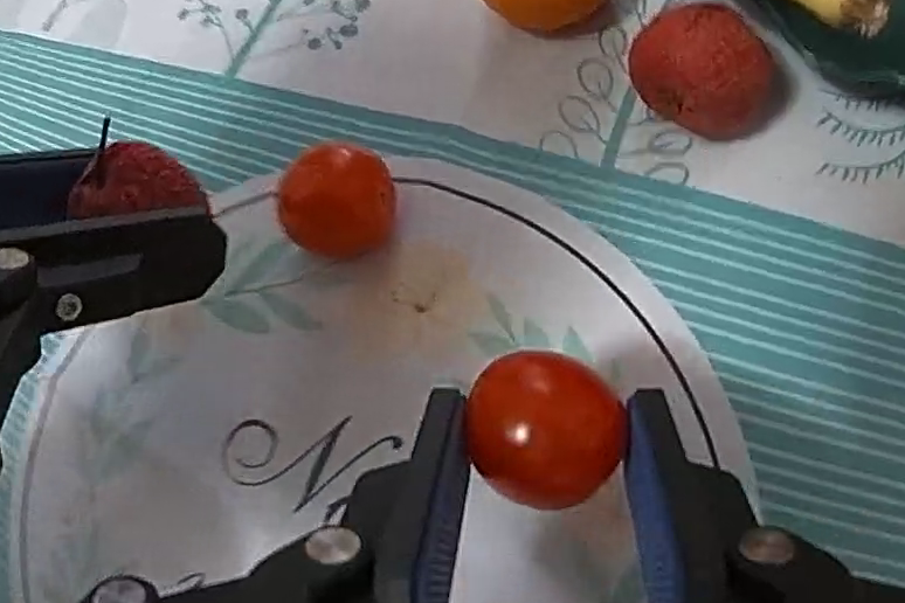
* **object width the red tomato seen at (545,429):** 1.0 inches
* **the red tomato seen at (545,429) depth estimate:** 4.2 inches
